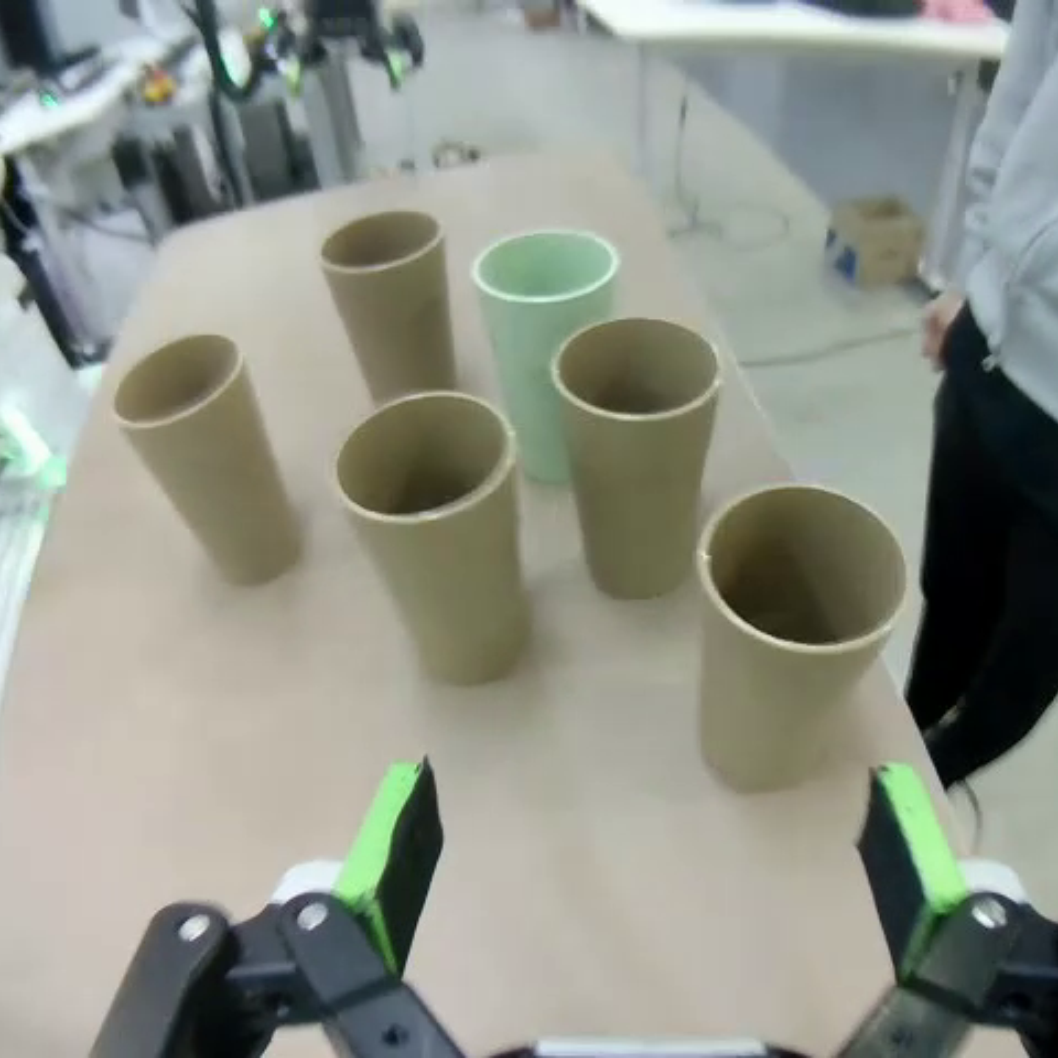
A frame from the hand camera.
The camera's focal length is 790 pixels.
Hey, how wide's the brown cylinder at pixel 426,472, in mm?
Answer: about 71 mm
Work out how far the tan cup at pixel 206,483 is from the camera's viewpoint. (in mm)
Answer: about 431 mm
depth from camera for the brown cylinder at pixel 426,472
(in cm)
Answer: about 41.7 cm
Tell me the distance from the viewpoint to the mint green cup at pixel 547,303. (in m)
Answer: about 0.435 m
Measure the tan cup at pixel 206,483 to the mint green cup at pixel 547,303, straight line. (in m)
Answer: about 0.228 m
